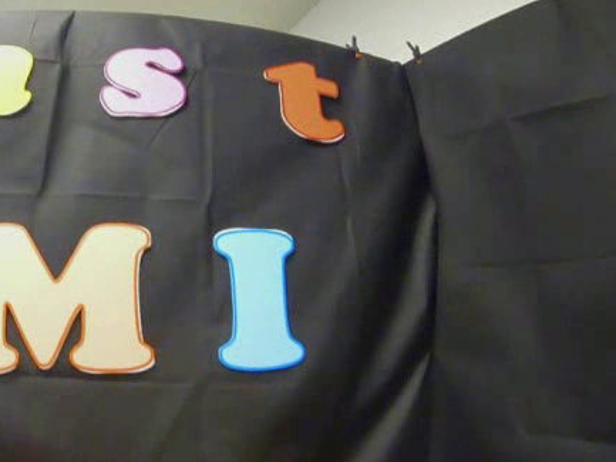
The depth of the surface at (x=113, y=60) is 0.79 metres.
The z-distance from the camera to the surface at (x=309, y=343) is 0.80 metres.
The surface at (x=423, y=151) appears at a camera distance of 1.11 metres.
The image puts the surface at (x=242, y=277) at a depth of 0.77 metres.
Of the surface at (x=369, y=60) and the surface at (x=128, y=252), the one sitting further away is the surface at (x=369, y=60).
